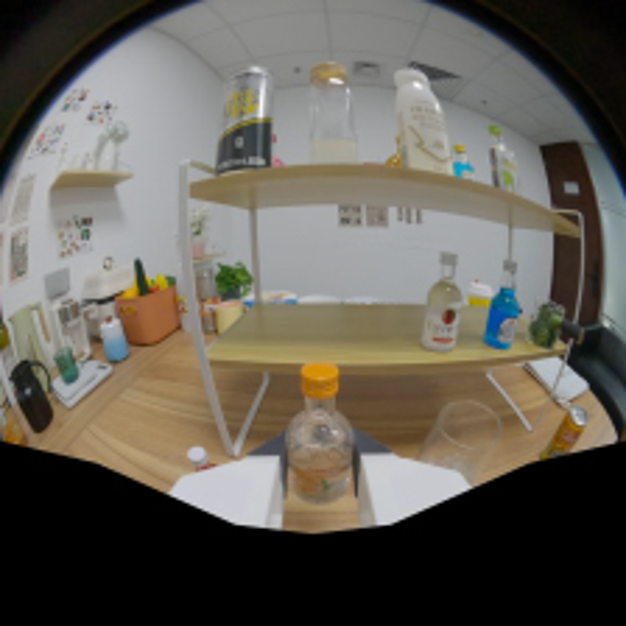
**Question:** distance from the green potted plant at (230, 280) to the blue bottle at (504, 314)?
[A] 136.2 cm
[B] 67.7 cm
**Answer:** [A]

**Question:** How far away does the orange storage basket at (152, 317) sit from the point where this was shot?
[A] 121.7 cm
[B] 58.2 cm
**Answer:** [B]

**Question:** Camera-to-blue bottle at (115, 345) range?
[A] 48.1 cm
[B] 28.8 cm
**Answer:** [A]

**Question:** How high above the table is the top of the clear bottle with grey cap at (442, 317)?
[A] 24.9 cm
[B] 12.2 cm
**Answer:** [A]

